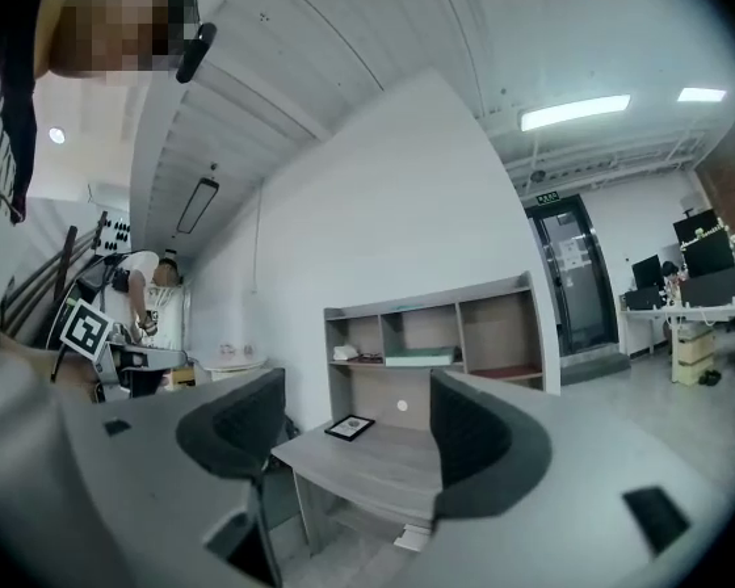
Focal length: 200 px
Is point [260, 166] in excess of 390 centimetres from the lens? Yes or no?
no

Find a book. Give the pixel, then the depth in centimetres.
[420, 356], 67.6 centimetres

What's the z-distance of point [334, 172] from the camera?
around 120.4 centimetres

